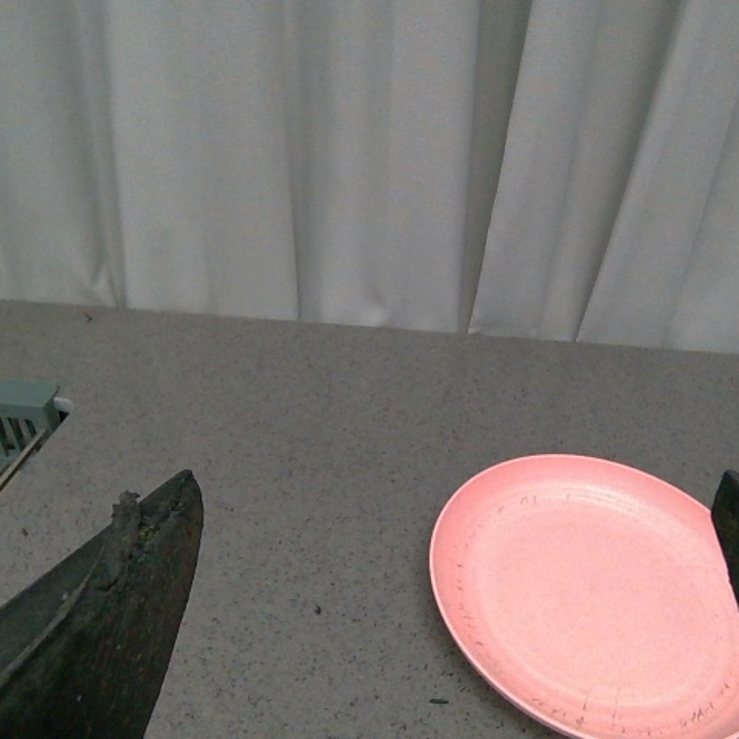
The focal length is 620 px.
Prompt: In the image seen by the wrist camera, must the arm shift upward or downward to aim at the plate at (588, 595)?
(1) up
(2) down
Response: (2)

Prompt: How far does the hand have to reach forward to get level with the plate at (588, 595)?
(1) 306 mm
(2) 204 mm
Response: (2)

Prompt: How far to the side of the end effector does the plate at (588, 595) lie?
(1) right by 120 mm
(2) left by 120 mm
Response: (1)

